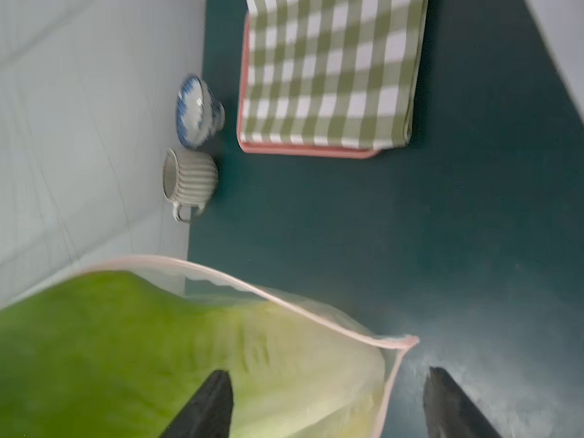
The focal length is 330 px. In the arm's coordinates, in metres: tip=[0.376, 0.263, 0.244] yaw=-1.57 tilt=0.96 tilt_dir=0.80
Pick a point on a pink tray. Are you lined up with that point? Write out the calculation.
Pink tray: pixel (312, 150)
Going straight down, the gripper lands at: (539, 306)
Error right in the picture ≈ -0.235 m
Error up in the picture ≈ 0.160 m
Picture right, in the arm's axes = (cos(yaw), sin(yaw)) = (cos(-1.57), sin(-1.57)) = (0.001, -1.000)
Picture up, in the arm's axes = (-sin(yaw), cos(yaw)) = (1.000, 0.001)
Move = error right × picture right + error up × picture up = -0.235 × (0.001, -1.000) + 0.160 × (1.000, 0.001) = (0.160, 0.235) m
Goal = tip + move = (0.376, 0.263) + (0.160, 0.235) = (0.536, 0.498) m
Distance to move = √(0.160² + 0.235²) = 0.284 m
Lined up (within 0.02 m)? 0.284 ≥ 0.02, so no
